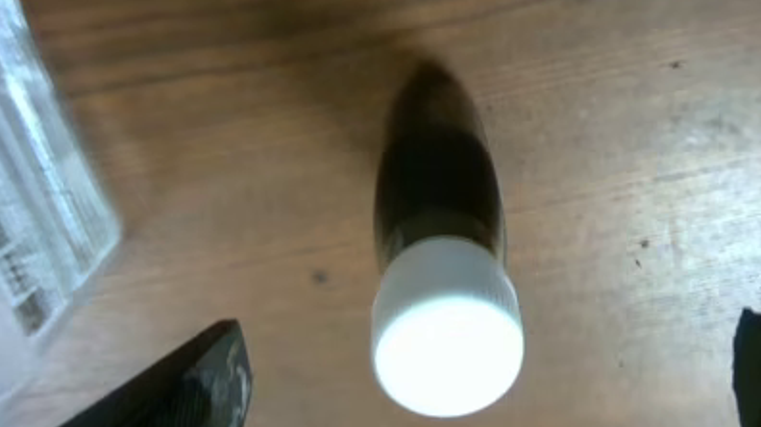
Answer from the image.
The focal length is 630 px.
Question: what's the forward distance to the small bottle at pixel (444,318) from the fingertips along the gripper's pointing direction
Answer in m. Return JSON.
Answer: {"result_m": 0.018}

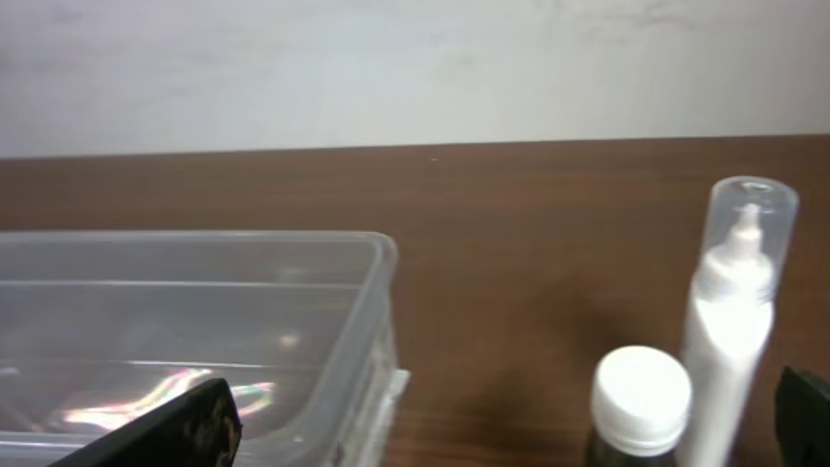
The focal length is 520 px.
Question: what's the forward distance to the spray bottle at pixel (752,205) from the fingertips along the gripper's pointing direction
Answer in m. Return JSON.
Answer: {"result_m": 0.107}

